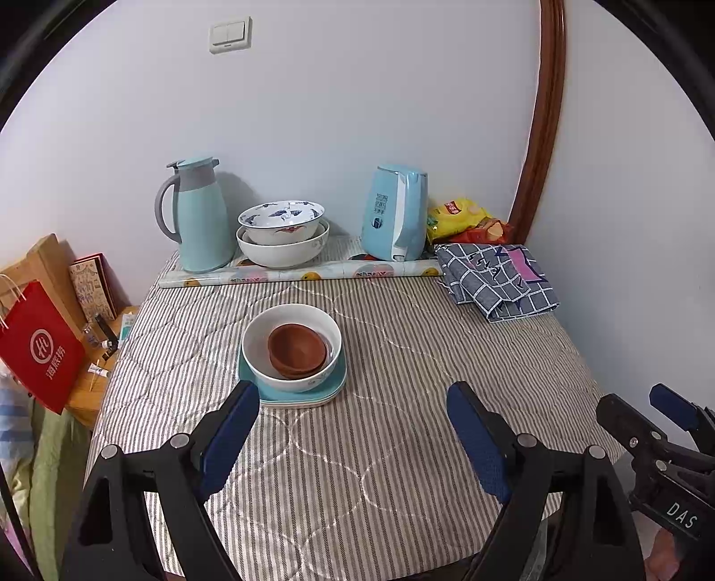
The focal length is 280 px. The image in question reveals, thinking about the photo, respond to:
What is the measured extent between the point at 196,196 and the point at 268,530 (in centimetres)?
55.1

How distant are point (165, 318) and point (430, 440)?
0.488 metres

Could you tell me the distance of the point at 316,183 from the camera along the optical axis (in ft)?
1.957

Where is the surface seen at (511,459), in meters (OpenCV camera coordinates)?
(0.049, 0.046, 0.066)

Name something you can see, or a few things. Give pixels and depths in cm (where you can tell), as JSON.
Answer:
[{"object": "striped counter", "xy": [402, 349], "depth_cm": 42.5}, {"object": "snack bags", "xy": [460, 215], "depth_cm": 60.5}, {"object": "teal plates", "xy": [309, 396], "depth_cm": 32.2}, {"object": "kettle", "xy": [396, 215], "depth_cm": 52.0}, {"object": "white bowl", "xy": [268, 364], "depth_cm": 32.3}, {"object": "red bag", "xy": [38, 353]}]

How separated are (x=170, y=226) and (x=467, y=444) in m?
0.740

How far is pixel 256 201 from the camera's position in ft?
1.957

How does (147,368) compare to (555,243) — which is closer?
(147,368)

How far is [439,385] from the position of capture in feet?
1.232

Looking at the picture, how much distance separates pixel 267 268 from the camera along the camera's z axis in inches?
20.72

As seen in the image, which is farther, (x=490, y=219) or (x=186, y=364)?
(x=490, y=219)

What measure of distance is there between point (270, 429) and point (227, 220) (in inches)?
17.43

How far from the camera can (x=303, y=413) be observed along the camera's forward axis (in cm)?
33.4

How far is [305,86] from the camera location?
0.439 metres

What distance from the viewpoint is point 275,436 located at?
305mm

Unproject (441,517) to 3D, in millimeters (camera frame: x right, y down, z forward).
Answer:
(101, 237, 238)

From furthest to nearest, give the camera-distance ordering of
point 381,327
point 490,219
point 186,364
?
point 490,219 → point 381,327 → point 186,364

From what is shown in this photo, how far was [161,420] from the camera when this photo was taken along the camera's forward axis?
0.955 feet
